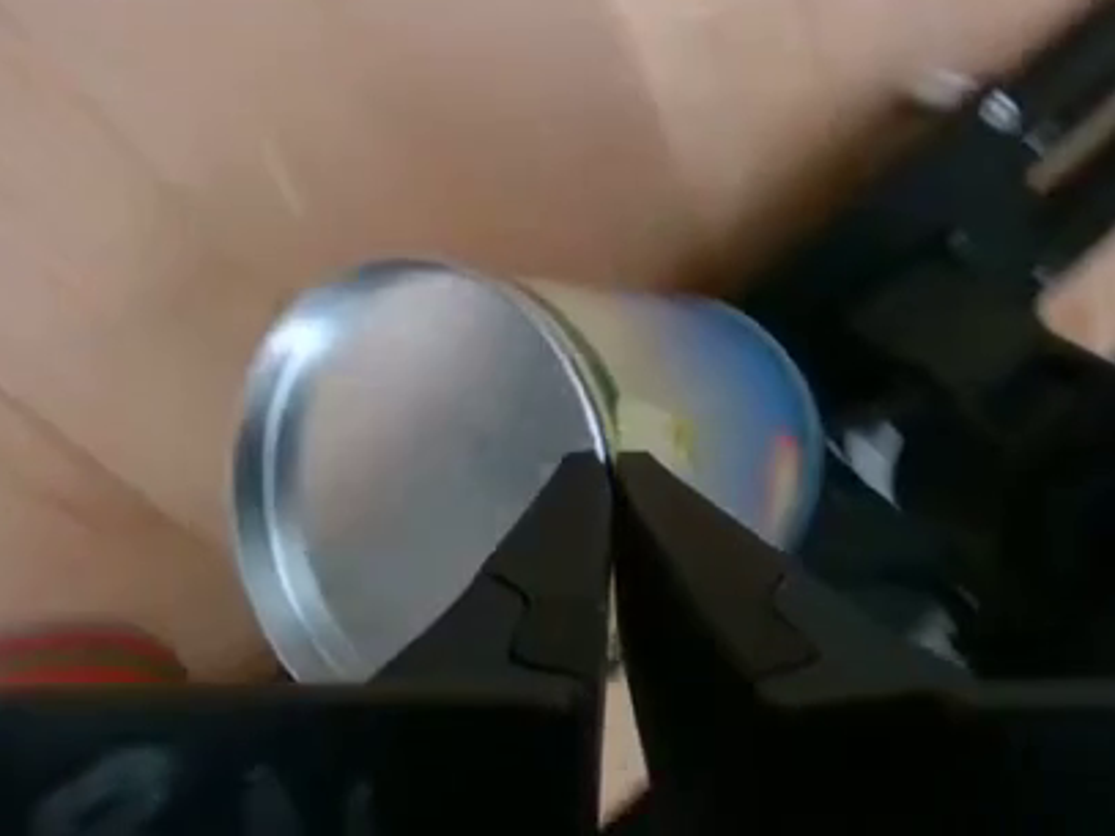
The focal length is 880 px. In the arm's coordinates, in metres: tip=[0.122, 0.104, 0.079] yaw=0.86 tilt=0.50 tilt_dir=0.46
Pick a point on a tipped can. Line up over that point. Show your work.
Tipped can: pixel (461, 494)
Spot straight below the gripper: (544, 403)
Gap right in the image ≈ -0.012 m
Gap up in the image ≈ -0.013 m
Image right, in the arm's axes = (cos(yaw), sin(yaw)) = (cos(0.86), sin(0.86)) = (0.652, 0.758)
Image up, in the arm's axes = (-sin(yaw), cos(yaw)) = (-0.758, 0.652)
Move = gap right × image right + gap up × image up = -0.012 × (0.652, 0.758) + (-0.013) × (-0.758, 0.652) = (0.002, -0.018) m
Goal = tip + move = (0.122, 0.104) + (0.002, -0.018) = (0.124, 0.086) m
Length of the move = √(0.002² + (-0.018)²) = 0.018 m
Lined up before moving (within 0.02 m)? 0.018 < 0.02, so yes
